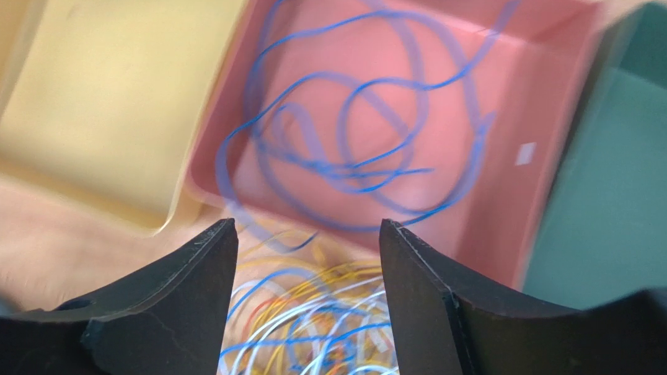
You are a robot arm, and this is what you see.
How far into the scene is the red tray at 513,101, counting from the camera, in mm? Say it as you would aloud.
Answer:
two hundred ninety-one millimetres
What's the distance from my viewpoint to point 243,157, in mm? Say it as you would aloud.
Answer:
two hundred eighty-seven millimetres
Which one is deeper in the image, point 656,250 or point 229,226?
Answer:
point 656,250
In this picture, how far from the camera is point 285,133, in mm? Say it as you would aloud.
Answer:
two hundred eighty-nine millimetres
